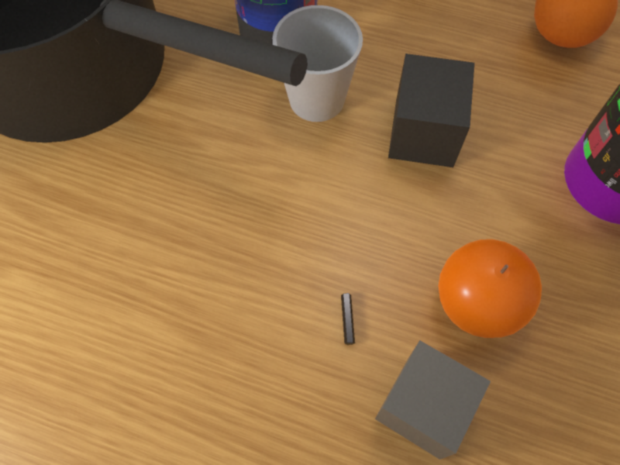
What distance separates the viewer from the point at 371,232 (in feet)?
1.59

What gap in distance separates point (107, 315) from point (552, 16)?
46.2 centimetres

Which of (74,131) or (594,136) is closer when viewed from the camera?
(594,136)

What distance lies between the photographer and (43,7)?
58.8 centimetres

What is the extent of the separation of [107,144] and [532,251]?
0.38m

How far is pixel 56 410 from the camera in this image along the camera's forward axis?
427 millimetres

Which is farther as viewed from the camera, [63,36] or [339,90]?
[339,90]

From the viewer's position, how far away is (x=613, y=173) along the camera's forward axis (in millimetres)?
444

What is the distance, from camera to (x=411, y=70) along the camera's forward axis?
48.1cm

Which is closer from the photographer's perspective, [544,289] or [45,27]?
[544,289]

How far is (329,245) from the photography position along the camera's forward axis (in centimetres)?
48.1

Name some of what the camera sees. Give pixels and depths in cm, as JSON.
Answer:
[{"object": "cup", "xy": [323, 52], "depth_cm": 52.5}, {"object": "block", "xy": [432, 110], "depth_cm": 46.4}]

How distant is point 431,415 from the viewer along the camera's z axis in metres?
0.37

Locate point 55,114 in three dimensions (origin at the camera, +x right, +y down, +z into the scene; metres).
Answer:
(-0.212, -0.099, 0.491)

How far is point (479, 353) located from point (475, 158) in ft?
0.57

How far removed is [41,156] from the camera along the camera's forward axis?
51.9cm

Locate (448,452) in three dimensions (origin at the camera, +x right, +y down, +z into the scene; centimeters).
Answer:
(8.8, 14.1, 37.6)

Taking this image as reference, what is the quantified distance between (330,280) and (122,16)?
253 millimetres
